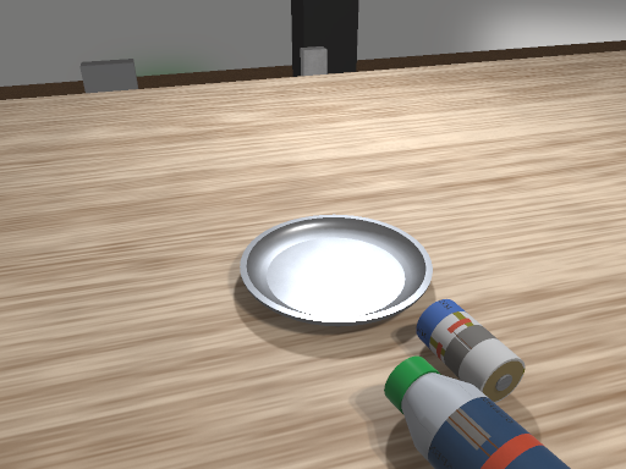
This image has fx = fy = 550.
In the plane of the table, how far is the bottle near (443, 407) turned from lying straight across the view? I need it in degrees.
58 deg
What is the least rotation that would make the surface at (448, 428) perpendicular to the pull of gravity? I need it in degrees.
43 deg
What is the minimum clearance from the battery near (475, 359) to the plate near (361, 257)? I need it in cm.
2 centimeters
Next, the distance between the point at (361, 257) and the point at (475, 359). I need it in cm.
15 centimeters
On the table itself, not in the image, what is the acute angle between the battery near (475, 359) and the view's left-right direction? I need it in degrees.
64 deg
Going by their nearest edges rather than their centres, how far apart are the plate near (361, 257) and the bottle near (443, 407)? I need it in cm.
6 centimeters
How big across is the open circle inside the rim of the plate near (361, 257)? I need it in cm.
14 centimeters
